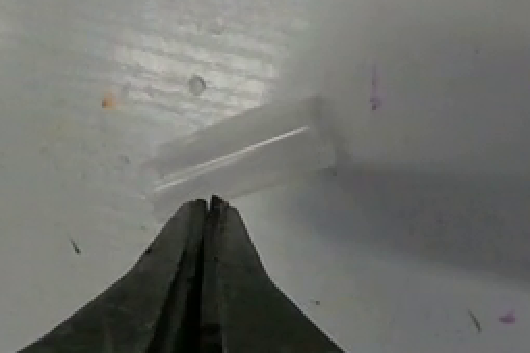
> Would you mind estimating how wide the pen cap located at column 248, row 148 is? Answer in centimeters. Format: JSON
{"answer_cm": 1.7}
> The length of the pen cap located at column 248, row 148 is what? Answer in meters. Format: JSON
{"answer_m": 0.044}
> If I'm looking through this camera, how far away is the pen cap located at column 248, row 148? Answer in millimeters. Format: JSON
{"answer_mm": 175}
